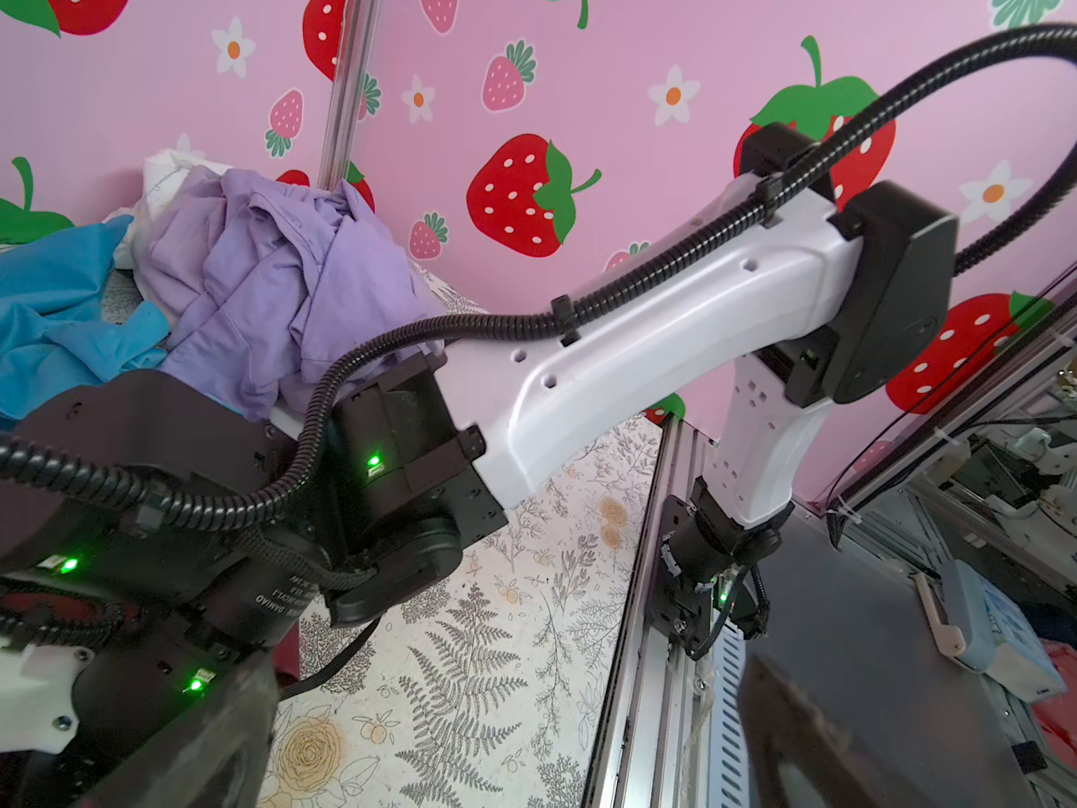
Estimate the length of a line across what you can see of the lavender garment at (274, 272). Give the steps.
True size ≈ 23.0 cm
Opposite edges: (170, 345), (368, 207)
Size in pixels = √((368 − 170)² + (345 − 207)²) = 241 px
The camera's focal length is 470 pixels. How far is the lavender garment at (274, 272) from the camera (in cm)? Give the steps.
Depth = focal length × true size / size in pixels = 470 × 23.0 / 241 = 44.9 cm
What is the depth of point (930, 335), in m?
0.215
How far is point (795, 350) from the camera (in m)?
0.256
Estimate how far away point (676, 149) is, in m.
0.628
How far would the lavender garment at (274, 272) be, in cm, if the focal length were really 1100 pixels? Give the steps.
Depth = focal length × true size / size in pixels = 1100 × 23.0 / 241 = 105.0 cm
